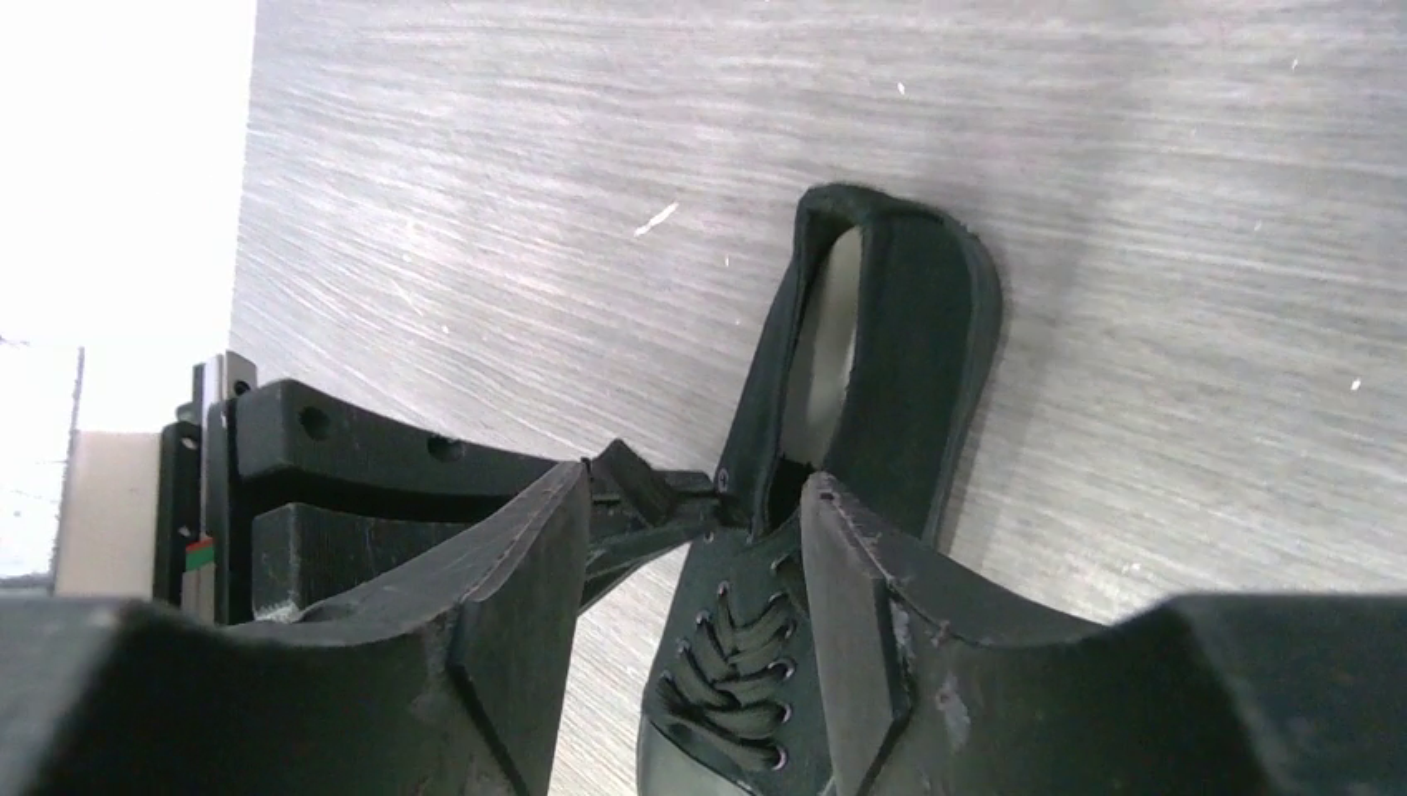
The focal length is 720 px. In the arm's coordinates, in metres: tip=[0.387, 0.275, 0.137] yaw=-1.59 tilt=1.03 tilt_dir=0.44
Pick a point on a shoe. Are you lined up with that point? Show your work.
Shoe: at (871, 364)
Spot straight below the gripper: (909, 449)
Gap right in the picture ~ 0.011 m, after correcting for the viewing angle (in raw pixels, the point is left of the landing spot)
Gap up in the picture ~ 0.027 m
Picture right, in the arm's axes = (cos(yaw), sin(yaw)) = (cos(-1.59), sin(-1.59)) = (-0.019, -1.000)
Picture up, in the arm's axes = (-sin(yaw), cos(yaw)) = (1.000, -0.019)
Move = gap right * picture right + gap up * picture up = 0.011 * (-0.019, -1.000) + 0.027 * (1.000, -0.019) = (0.027, -0.012) m
Target = tip + move = (0.387, 0.275) + (0.027, -0.012) = (0.414, 0.263) m
Length of the move = sqrt(0.027**2 + (-0.012)**2) = 0.030 m
Lined up (within 0.02 m)? 0.030 >= 0.02, so no
